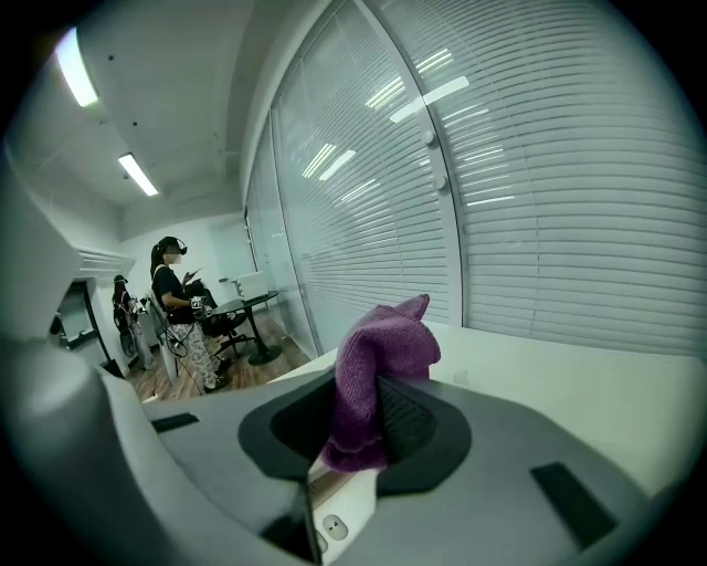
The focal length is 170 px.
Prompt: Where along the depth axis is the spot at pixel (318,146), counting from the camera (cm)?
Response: Around 61.6 centimetres.

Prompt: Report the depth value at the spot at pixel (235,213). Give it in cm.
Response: Around 335.0 centimetres.

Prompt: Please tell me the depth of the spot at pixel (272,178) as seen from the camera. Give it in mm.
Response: Around 1178 millimetres.

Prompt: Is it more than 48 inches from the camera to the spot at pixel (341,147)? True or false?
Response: False.

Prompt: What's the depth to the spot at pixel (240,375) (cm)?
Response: Around 149.2 centimetres.

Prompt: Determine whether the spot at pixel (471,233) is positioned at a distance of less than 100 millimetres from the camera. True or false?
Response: False.

